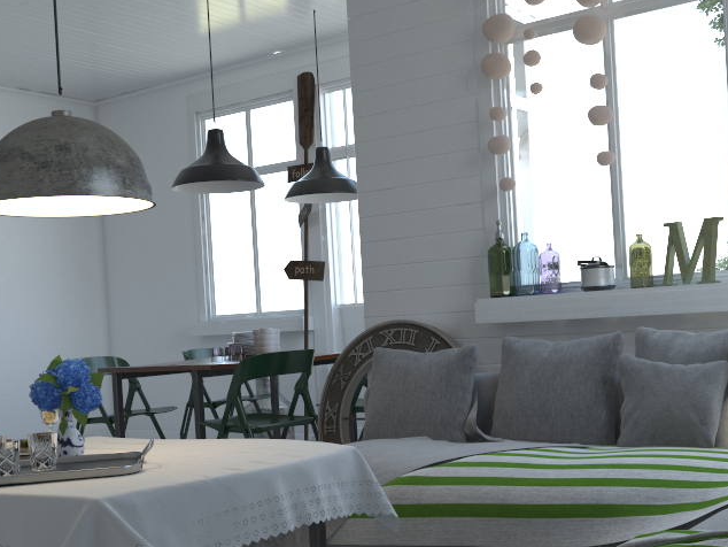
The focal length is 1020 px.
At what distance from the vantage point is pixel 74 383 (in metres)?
3.42

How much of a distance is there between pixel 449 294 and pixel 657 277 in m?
1.19

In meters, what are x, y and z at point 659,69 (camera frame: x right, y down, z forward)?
(1.46, -1.01, 5.06)

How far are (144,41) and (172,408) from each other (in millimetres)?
3418

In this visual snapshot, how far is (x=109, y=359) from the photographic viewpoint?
775cm

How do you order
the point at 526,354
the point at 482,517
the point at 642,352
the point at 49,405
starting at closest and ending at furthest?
the point at 49,405
the point at 482,517
the point at 642,352
the point at 526,354

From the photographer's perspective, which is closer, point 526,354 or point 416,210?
point 526,354

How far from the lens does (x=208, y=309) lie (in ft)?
33.5

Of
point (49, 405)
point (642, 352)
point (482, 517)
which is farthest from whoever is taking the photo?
point (642, 352)

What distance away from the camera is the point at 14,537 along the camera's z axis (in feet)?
9.30

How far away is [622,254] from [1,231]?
699 centimetres

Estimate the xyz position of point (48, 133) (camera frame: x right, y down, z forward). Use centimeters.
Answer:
(-102, -45, 335)

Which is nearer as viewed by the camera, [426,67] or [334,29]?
[426,67]

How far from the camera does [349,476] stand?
3485 mm

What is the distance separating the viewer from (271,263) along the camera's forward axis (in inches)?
384

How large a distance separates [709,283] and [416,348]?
67.1 inches

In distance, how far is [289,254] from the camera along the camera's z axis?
31.5ft

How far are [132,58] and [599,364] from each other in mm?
6299

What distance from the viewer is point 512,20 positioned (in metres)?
5.42

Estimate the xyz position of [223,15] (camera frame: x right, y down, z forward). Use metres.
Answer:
(-1.13, -2.08, 8.38)

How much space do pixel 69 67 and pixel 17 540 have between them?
24.9 feet

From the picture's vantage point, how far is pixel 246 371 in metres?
5.88

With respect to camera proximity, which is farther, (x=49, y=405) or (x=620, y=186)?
(x=620, y=186)
